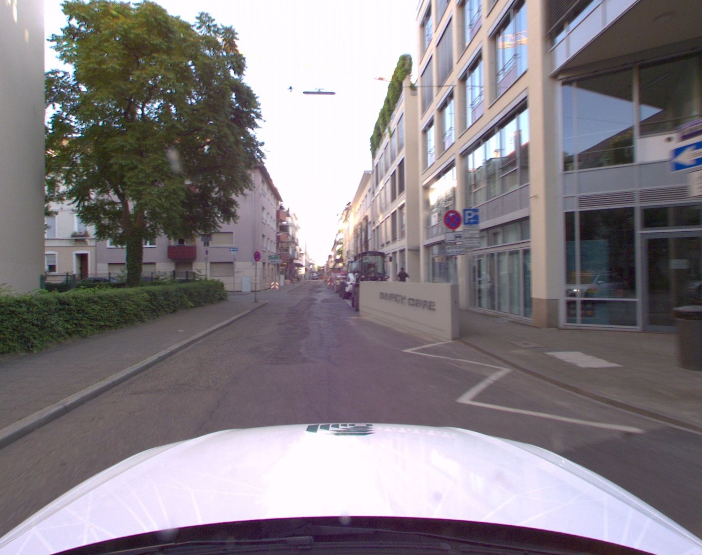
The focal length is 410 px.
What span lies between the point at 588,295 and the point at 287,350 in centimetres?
778

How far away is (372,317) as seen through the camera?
13315 mm

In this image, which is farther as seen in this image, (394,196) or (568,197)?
(394,196)

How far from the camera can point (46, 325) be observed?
27.3ft

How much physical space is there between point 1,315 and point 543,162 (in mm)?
12498

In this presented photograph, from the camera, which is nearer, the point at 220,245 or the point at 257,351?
the point at 257,351

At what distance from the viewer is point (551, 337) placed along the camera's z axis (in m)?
9.03

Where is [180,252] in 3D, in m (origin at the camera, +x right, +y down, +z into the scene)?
(-15.33, -2.24, 35.77)

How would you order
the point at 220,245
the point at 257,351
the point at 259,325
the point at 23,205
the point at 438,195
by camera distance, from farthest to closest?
the point at 220,245, the point at 438,195, the point at 23,205, the point at 259,325, the point at 257,351

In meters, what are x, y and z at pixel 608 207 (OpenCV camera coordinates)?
(6.39, -1.73, 10.35)

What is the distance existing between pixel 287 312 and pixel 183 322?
4.42 metres

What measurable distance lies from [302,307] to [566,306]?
11.0 metres

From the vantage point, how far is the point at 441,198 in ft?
70.3

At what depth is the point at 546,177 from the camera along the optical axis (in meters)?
10.9

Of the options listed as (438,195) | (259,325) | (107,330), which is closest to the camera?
(107,330)

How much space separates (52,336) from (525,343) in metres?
9.97

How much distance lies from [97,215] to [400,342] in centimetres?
2166

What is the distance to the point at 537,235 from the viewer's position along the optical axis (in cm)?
1125

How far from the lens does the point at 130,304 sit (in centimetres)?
1184

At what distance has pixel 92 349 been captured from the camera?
807cm

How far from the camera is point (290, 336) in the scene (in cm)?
973

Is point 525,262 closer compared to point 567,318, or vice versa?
point 567,318

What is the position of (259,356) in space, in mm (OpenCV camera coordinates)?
(-1691, 1429, 7407)
